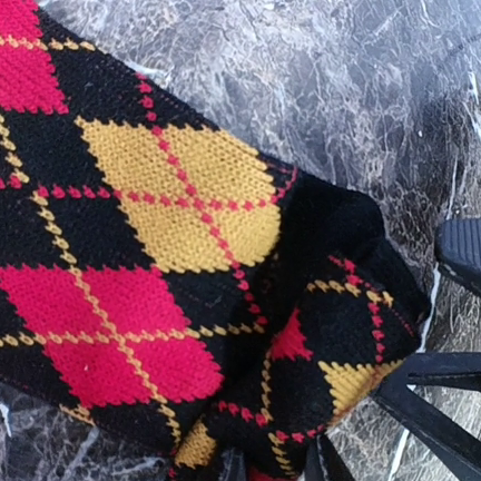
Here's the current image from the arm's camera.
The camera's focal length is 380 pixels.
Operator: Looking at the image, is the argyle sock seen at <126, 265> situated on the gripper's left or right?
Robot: Left, that's it.
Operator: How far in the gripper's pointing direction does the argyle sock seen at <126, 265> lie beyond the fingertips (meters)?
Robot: Approx. 0.009 m.
